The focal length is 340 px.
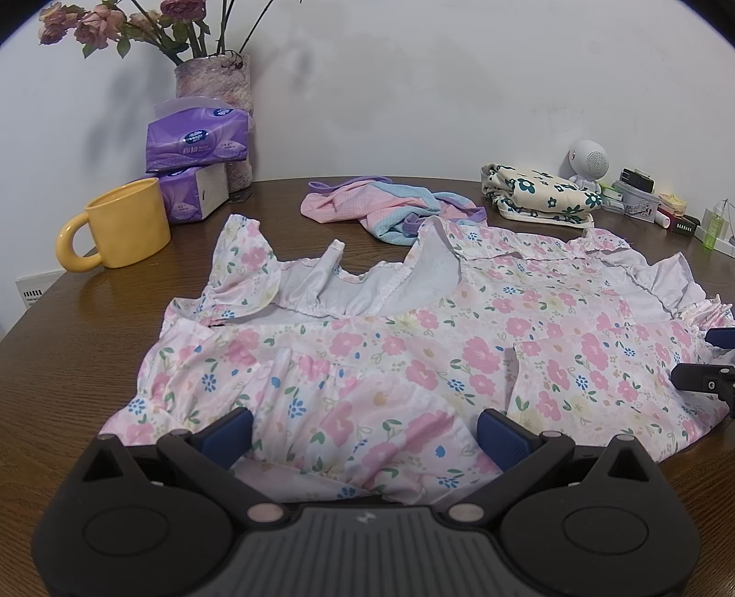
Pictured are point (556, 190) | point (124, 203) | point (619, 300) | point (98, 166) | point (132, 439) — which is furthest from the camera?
point (98, 166)

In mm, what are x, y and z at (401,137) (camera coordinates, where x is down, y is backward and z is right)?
(-353, -542, 61)

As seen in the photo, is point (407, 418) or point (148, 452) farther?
point (407, 418)

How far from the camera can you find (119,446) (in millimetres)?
71

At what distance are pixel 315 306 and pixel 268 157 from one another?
47.7 cm

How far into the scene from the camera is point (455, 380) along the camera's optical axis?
180 mm

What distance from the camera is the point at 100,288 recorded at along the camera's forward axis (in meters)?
0.267

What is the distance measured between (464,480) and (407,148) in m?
0.586

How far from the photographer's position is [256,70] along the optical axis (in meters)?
0.451

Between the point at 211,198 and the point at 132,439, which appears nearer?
the point at 132,439

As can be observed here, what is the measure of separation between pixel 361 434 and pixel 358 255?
19.9cm

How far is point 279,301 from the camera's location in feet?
0.751

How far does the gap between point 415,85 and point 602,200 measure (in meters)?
0.433

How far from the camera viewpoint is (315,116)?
516mm

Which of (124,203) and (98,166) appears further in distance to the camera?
(98,166)

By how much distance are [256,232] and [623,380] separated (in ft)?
0.860

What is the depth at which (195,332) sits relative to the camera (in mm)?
171

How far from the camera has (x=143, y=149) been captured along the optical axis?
51.3cm

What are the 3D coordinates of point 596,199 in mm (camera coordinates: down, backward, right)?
(-193, -383, 330)

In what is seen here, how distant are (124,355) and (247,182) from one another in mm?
420

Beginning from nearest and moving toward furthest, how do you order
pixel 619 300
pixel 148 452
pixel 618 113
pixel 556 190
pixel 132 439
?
pixel 148 452
pixel 132 439
pixel 619 300
pixel 556 190
pixel 618 113

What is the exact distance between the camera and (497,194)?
0.443 meters

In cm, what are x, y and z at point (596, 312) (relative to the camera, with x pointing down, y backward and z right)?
(-1.6, -22.3, 17.8)
